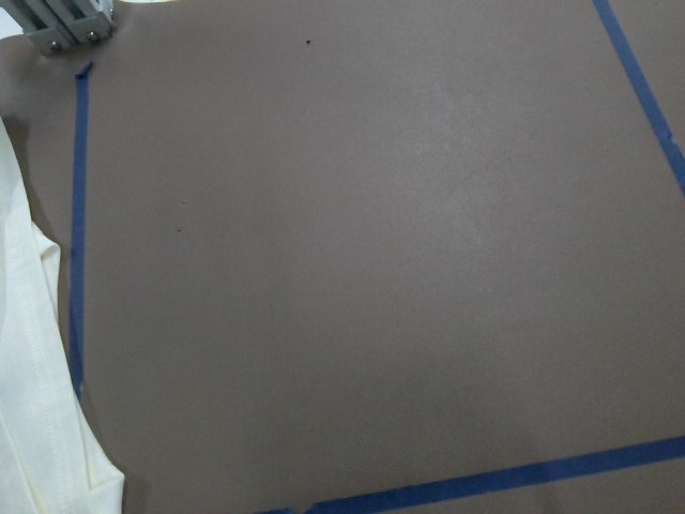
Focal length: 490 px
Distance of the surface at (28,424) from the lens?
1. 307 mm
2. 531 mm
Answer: 1. 307 mm
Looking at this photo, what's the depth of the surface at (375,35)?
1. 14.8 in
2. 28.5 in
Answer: 1. 14.8 in
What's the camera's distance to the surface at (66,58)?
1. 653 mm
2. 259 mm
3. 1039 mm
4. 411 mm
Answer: 4. 411 mm
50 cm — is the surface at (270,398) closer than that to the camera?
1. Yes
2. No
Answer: 1. Yes
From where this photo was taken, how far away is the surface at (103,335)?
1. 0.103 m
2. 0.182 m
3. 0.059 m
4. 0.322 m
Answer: 4. 0.322 m
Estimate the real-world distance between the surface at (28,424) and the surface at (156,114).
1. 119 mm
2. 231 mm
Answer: 2. 231 mm
